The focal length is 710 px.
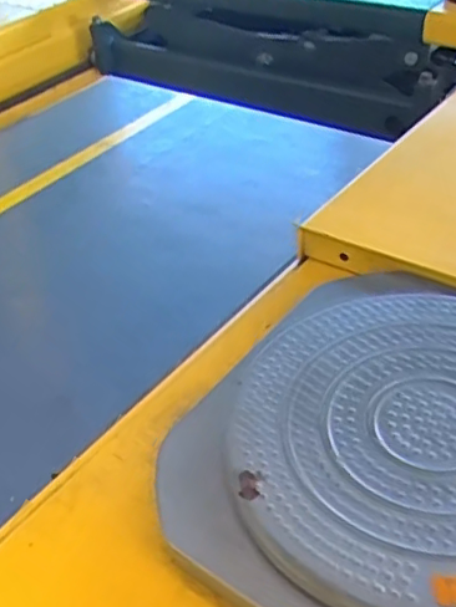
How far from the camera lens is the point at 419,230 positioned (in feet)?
2.877

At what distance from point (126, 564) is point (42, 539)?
0.077m

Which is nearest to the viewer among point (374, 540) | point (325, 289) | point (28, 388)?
point (374, 540)

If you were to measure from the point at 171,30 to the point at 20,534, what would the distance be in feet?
4.015

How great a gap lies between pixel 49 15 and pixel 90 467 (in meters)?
1.269

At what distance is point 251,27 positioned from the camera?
137.4 cm

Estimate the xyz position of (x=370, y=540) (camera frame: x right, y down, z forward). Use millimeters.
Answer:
(101, 168, 508)

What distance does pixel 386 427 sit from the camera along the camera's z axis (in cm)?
58.6

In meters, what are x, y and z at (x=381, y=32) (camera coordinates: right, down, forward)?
(0.260, -0.458, 1.189)

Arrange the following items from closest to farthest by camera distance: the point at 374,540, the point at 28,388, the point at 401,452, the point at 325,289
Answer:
the point at 374,540
the point at 401,452
the point at 325,289
the point at 28,388

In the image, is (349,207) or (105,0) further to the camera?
(105,0)

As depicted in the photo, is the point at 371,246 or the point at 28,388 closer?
the point at 371,246

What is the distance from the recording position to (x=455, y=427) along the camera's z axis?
577mm

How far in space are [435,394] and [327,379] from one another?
92 millimetres

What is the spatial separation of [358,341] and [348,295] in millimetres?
65

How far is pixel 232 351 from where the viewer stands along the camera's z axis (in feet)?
2.473

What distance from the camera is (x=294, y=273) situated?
824 mm

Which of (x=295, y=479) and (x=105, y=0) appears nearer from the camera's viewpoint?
(x=295, y=479)

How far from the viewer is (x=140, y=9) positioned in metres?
1.557

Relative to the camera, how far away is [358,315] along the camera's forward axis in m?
0.689

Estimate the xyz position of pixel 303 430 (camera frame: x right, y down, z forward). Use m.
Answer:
(0.062, 0.105, 0.587)

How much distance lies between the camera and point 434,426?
0.580 m

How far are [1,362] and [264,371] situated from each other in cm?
208.3
